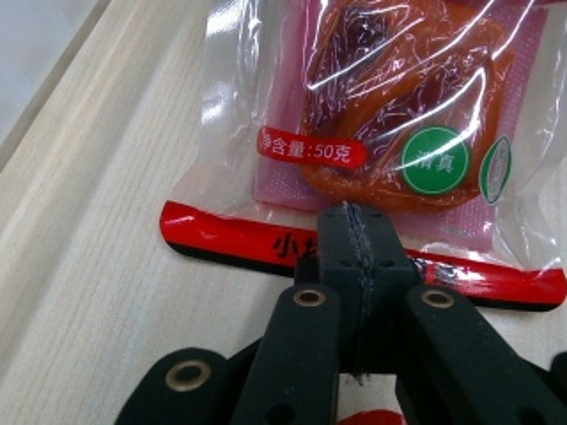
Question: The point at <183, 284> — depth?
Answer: 11.2 cm

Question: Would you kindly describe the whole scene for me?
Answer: A sealed, see-through packet with an orange-brown item inside lies on a pale wood-grain surface. Black gripper jaws reach in from the bottom of the view, over the packet's red and black lower edge. The packet carries Chinese text and round green markings.

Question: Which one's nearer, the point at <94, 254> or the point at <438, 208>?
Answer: The point at <438, 208>

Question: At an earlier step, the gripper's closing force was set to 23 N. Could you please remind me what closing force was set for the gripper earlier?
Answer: It was 23 N.

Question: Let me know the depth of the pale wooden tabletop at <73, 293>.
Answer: 11.2 cm

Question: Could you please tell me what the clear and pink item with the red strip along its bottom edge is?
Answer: It is a sealed plastic packet that appears to hold an orange-brown food item.

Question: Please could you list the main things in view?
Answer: Black gripper, plastic food packet, pale wood-grain surface.

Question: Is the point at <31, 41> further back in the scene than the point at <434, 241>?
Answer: Yes

